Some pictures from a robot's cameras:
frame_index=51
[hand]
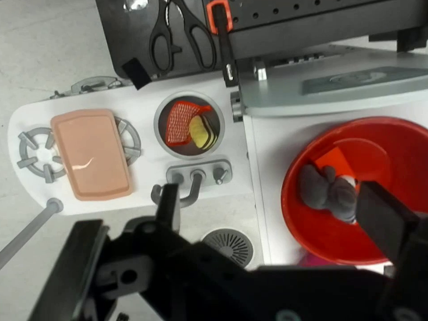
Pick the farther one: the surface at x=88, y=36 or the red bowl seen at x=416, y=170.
the surface at x=88, y=36
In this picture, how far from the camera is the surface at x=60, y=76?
47.1 inches
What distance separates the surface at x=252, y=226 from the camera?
52.6 inches
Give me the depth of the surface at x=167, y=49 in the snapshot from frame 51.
17.7 inches
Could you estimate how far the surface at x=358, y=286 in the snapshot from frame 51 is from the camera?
3.5 inches
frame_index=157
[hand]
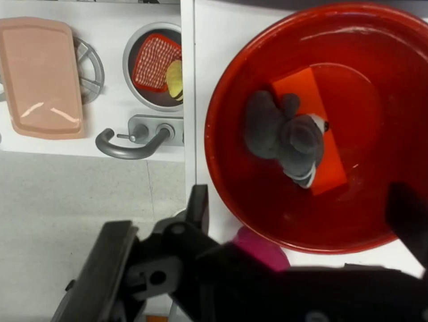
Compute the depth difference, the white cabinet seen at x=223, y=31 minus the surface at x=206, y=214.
3.4 inches
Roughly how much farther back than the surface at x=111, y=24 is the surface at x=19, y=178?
28.3 inches
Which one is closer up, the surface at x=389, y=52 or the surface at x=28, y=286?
the surface at x=389, y=52
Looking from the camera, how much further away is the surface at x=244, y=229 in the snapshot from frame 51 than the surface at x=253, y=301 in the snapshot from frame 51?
50.1 inches
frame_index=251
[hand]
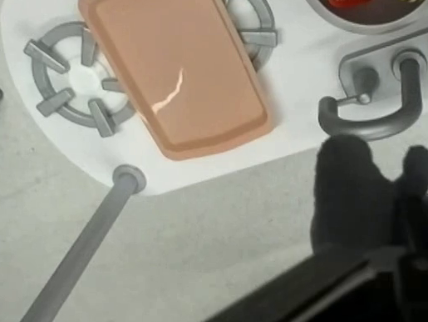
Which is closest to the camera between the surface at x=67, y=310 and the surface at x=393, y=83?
the surface at x=393, y=83
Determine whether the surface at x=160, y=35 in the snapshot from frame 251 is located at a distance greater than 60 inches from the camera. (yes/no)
no
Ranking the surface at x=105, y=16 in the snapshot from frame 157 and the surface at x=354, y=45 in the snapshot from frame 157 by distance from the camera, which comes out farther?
the surface at x=105, y=16 in the snapshot from frame 157
